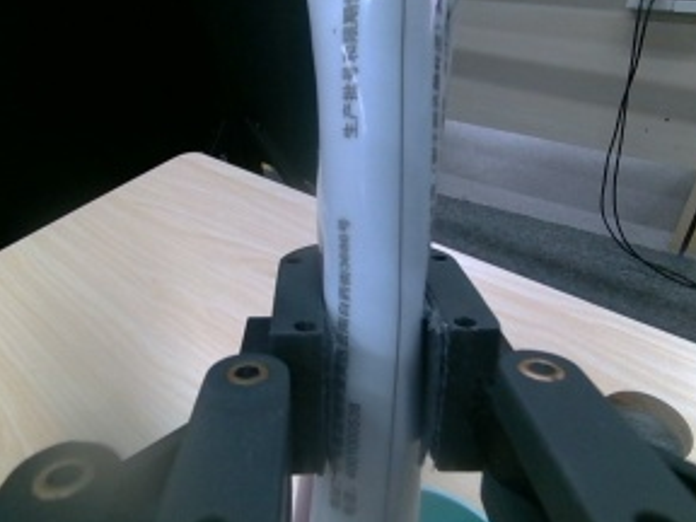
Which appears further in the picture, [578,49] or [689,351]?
[578,49]

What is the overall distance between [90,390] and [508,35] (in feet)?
4.461

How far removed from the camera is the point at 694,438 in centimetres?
31.9

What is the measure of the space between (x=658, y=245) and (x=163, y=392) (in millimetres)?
1537

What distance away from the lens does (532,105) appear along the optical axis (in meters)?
1.463

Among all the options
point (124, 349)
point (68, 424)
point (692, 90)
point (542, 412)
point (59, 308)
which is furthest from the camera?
point (692, 90)

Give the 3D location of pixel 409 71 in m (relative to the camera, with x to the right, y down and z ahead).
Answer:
(0.008, -0.025, 0.070)

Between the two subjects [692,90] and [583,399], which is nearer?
[583,399]

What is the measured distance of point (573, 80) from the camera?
4.466 feet

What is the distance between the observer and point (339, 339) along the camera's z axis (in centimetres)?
8.1

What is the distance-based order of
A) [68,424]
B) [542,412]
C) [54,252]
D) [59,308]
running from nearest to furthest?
[542,412] < [68,424] < [59,308] < [54,252]

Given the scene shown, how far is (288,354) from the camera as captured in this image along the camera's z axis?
76mm

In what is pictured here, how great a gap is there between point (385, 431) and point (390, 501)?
0.013 m

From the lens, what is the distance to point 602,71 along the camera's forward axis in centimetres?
130.8

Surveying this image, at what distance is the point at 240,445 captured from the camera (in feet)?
0.188

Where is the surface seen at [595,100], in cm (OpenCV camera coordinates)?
(62.3, -40.7, 136.0)

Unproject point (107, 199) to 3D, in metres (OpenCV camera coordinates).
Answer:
(-0.276, -0.071, 0.584)

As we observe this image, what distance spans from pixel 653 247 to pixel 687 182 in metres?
0.225

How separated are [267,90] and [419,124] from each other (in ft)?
5.030

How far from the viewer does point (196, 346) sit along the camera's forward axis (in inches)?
15.76

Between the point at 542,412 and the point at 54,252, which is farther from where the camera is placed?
the point at 54,252

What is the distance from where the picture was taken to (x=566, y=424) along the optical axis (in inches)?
2.45

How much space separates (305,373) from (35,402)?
14.76 inches
